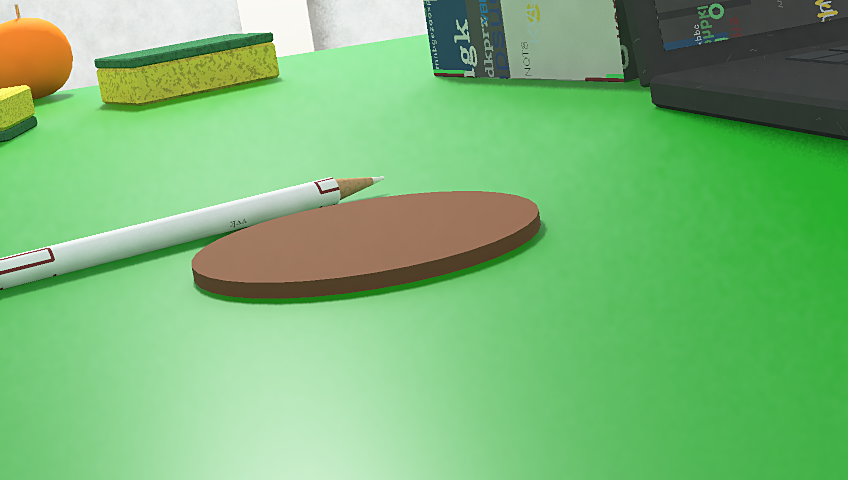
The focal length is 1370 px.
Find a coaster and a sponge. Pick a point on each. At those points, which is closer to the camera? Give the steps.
Coaster: pixel (366, 244), depth ~ 35.3 cm
Sponge: pixel (186, 68), depth ~ 85.3 cm
Depths: 35.3 < 85.3
Answer: coaster
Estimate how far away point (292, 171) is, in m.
0.511
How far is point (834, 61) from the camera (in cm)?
48.8
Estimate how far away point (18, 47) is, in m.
0.977
